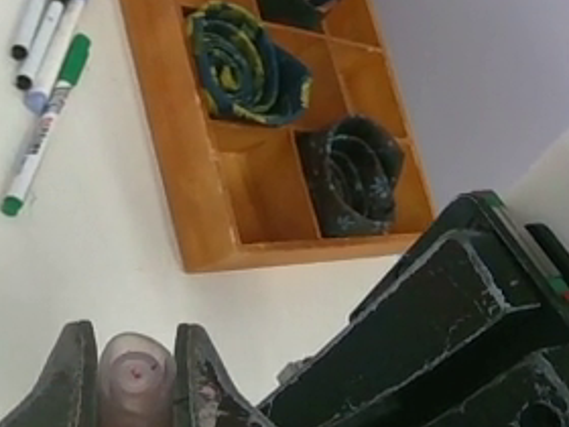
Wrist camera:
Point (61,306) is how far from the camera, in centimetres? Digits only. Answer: 43.4
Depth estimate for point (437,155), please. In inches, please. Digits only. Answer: 30.0
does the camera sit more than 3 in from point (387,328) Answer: Yes.
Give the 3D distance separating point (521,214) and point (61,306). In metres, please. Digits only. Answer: 0.310
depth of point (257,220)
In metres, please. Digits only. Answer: 0.582
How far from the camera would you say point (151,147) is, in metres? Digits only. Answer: 0.530
